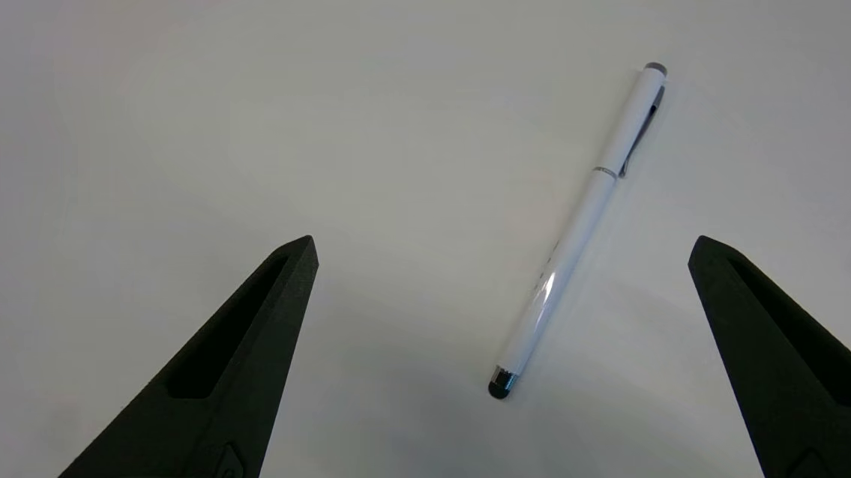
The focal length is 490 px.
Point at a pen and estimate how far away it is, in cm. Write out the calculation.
Position in the image: (568, 254)
Edge pixels: (495, 397), (662, 65)
Span in the image = √((662 − 495)² + (397 − 65)²) = 372 px
True span ≈ 15.5 cm
Depth = focal length × true span ÷ span in the image = 490 × 15.5 ÷ 372 = 20.4 cm
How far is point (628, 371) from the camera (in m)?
0.182
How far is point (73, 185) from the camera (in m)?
0.243
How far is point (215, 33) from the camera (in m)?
0.251
